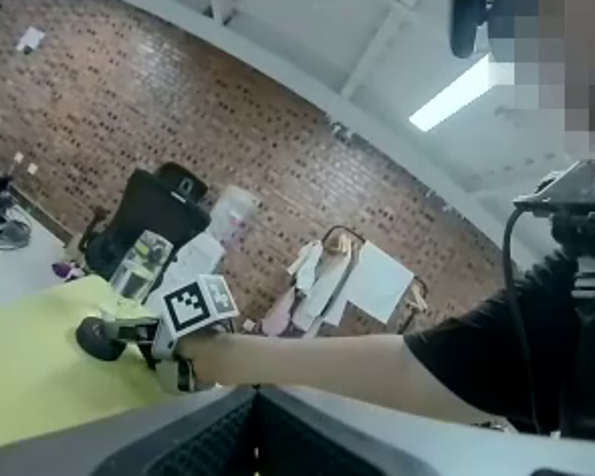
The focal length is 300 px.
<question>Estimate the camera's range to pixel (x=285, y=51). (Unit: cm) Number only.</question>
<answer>291.5</answer>
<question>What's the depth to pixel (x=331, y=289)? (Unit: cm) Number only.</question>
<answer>221.5</answer>
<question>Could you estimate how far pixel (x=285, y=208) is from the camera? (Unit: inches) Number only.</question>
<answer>109.3</answer>
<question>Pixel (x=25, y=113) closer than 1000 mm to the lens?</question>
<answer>no</answer>
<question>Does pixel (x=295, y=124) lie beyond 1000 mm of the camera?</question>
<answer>yes</answer>
